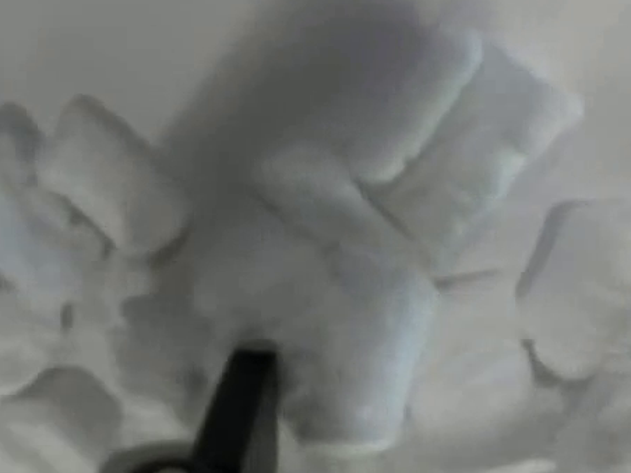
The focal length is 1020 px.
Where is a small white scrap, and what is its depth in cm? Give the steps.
Location: (584, 285)
Edges: (551, 371), (617, 198)
Size in pixels = sqrt((617 - 551)**2 + (371 - 198)**2) = 185 px
Physical size ~ 3.0 cm
Depth = focal length * physical size / size in pixels = 1020 * 3.0 / 185 = 16.5 cm
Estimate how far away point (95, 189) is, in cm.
15.5
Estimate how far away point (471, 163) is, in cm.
15.3
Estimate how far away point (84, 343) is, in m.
0.16
